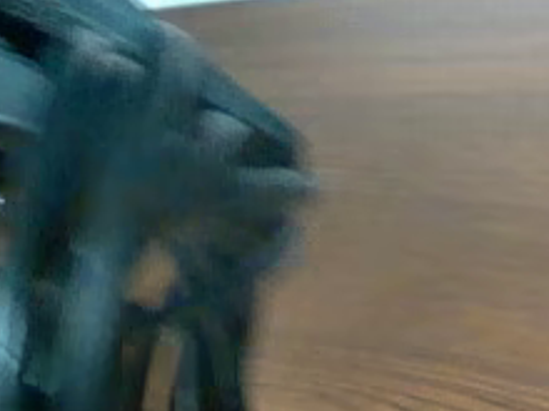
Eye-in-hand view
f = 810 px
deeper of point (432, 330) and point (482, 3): Point (482, 3).
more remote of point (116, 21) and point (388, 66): Point (388, 66).
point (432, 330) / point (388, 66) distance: 0.273 meters.
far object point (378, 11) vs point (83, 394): Point (378, 11).
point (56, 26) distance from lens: 0.137 meters.
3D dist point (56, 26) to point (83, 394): 0.068 meters.
